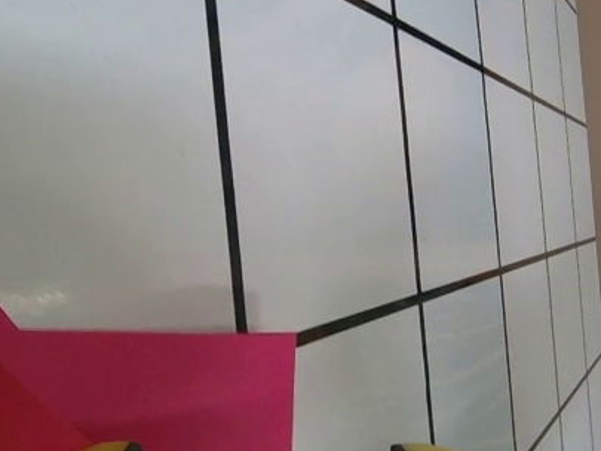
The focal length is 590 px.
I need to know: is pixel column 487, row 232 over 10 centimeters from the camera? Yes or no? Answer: Yes
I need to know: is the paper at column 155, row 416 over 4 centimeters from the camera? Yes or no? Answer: Yes
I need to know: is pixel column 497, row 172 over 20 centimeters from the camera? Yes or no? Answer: Yes
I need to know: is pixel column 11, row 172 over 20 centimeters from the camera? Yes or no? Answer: No
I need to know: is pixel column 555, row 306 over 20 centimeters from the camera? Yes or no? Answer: Yes
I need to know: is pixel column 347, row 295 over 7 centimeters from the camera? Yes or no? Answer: Yes
